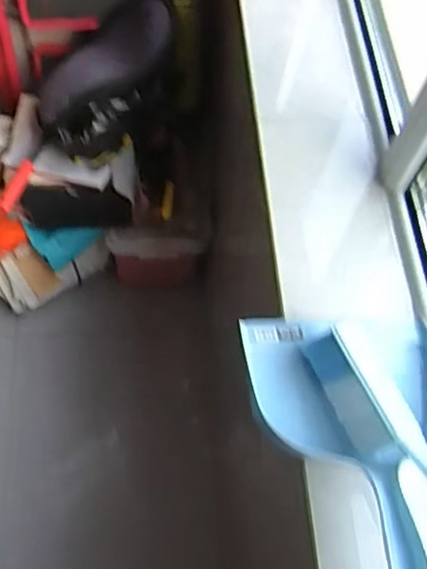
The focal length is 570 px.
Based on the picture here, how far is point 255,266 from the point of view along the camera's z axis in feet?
4.316

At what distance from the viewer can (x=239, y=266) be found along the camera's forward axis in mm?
1327

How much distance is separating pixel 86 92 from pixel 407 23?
0.588 metres

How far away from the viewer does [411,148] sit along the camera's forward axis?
29.27 inches

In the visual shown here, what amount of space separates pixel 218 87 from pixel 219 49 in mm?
63

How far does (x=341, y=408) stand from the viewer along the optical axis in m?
0.597

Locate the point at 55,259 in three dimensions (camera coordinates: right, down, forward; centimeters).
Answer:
(-34.0, -4.8, 120.6)

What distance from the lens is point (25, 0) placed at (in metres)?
1.162

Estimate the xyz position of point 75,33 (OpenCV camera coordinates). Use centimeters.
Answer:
(-29.8, -51.3, 126.8)

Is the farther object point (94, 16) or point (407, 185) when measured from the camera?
point (94, 16)

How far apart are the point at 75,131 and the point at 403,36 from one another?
61.6cm

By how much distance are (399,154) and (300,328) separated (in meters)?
0.254

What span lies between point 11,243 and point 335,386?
828 millimetres

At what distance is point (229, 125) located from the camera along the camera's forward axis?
47.14 inches

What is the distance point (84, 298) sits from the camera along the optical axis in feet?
4.554

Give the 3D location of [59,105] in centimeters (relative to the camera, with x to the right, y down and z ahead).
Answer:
(-28.3, -31.3, 106.2)

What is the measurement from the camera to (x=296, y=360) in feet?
2.102

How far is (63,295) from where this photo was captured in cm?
136.5

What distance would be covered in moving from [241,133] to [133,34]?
0.286 metres
